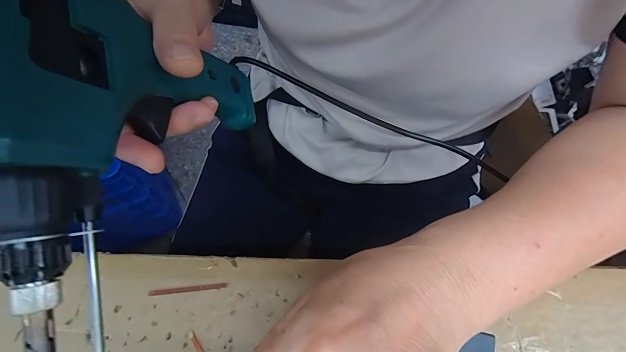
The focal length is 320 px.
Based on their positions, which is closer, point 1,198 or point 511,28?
point 1,198

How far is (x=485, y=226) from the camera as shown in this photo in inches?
6.00

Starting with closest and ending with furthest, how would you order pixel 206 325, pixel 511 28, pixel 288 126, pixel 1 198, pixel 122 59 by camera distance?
pixel 1 198 < pixel 122 59 < pixel 511 28 < pixel 206 325 < pixel 288 126

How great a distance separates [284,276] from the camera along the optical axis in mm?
201

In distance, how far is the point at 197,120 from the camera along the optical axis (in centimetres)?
17.5

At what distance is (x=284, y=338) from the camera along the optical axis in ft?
0.373

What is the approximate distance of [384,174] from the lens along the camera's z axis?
32.7cm

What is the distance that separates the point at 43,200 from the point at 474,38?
0.664 feet

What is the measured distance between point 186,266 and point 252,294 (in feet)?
0.151

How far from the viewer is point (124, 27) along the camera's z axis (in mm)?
142

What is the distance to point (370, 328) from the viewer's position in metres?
0.114

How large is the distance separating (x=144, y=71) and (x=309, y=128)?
20.0 cm

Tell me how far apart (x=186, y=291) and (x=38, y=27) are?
0.495ft

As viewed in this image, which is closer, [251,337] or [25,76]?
[25,76]

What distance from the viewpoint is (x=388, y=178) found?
329 mm

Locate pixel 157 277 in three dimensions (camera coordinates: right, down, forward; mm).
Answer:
(-97, 64, 198)

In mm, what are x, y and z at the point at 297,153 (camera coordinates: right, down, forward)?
(-17, -24, 344)

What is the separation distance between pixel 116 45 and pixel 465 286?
0.610 feet

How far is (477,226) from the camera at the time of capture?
15.3cm

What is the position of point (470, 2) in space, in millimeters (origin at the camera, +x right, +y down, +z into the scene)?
(79, -86, 157)

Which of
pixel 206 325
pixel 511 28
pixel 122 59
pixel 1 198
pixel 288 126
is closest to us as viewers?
pixel 1 198

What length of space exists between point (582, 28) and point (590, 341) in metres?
0.182

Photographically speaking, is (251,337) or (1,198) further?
(251,337)
